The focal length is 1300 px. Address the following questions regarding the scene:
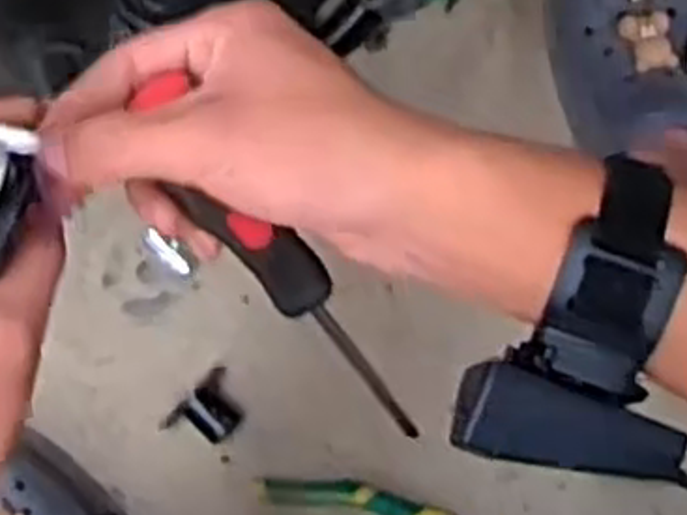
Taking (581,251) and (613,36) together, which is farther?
(613,36)

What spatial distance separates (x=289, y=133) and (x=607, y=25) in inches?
20.34

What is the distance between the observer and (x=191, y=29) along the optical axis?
424 millimetres

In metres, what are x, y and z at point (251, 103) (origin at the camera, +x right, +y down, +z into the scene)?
(-0.028, -0.048, 0.400)

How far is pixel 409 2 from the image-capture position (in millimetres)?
665

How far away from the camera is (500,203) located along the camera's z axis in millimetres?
401

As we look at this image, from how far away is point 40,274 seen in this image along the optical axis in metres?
0.412

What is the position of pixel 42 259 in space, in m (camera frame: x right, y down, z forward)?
(-0.097, 0.001, 0.415)

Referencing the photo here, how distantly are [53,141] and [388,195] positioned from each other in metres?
0.108

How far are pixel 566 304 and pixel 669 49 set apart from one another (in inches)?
19.74

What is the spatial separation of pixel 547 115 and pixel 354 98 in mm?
552

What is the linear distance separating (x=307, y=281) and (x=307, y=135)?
0.266ft

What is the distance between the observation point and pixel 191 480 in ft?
3.009

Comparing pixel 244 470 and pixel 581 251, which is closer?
pixel 581 251

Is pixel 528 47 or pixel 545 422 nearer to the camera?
pixel 545 422

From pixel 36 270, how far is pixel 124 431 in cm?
52.5

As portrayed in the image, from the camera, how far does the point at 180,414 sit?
911 mm

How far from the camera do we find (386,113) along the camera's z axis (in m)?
0.403

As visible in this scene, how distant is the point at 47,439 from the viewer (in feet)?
2.995

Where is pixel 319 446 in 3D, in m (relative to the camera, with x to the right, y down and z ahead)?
(-0.017, 0.134, 0.919)

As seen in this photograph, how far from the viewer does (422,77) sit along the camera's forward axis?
3.025 ft
